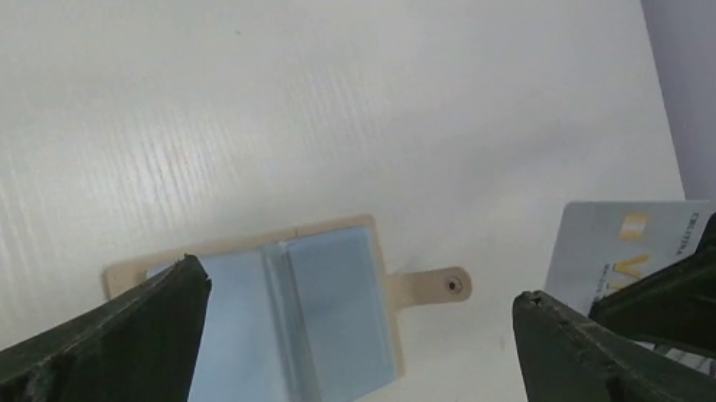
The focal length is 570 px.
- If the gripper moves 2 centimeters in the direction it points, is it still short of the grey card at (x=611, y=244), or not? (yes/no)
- yes
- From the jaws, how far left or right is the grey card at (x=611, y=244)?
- right by 0.089 meters
